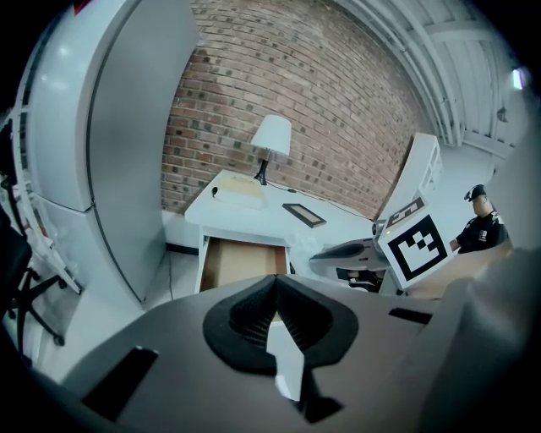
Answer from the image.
depth to point <265, 288> (cm):
8.8
farther of point <371, 254> and point <338, 225>:
point <338, 225>
camera-to-drawer at <244, 260> distance (cm):
49.1
camera range to point <171, 245> (cm):
86.3
viewer distance to point <310, 227> (cm):
41.8
point <348, 189> distance from viewpoint (cm):
107.2
